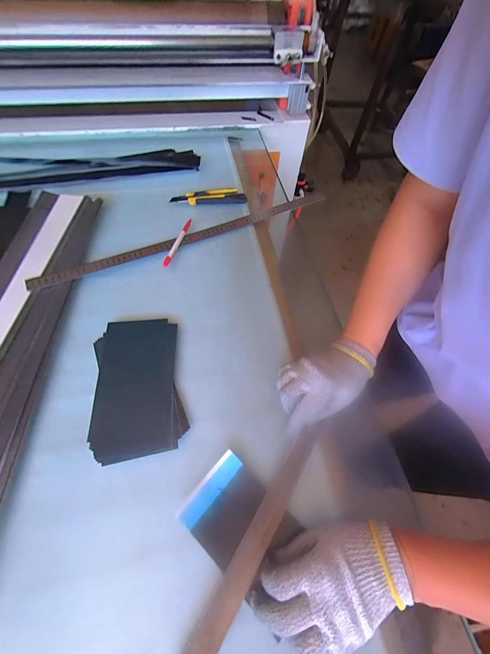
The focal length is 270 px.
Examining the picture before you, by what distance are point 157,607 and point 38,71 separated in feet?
3.64

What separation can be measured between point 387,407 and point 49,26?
123.7cm

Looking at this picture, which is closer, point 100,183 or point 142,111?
point 100,183

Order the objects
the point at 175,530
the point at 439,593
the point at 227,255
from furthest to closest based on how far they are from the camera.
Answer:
1. the point at 227,255
2. the point at 175,530
3. the point at 439,593

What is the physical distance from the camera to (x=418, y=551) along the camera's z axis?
0.840 ft

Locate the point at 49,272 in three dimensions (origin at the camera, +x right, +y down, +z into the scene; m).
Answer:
(-0.340, -0.094, 0.467)

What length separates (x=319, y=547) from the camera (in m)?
0.27

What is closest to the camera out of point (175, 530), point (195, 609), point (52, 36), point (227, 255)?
point (195, 609)

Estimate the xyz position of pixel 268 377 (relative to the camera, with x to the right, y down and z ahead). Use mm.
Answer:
(36, 76, 404)

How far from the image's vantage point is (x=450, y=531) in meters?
1.01

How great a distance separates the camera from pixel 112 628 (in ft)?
0.93

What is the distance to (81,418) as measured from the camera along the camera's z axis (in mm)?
367

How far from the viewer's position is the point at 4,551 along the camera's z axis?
300mm

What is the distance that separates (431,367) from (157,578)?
42.2 cm

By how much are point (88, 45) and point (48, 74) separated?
139mm

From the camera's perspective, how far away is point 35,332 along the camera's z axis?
0.42 meters

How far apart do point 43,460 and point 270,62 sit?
0.99 metres

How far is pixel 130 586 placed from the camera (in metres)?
0.30

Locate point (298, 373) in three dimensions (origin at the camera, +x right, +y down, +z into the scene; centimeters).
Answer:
(7.0, 6.1, 34.9)

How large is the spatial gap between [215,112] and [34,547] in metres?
1.03

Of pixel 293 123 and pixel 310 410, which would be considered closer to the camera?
pixel 310 410

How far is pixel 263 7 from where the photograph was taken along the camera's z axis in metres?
0.69

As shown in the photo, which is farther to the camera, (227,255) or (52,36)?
(52,36)
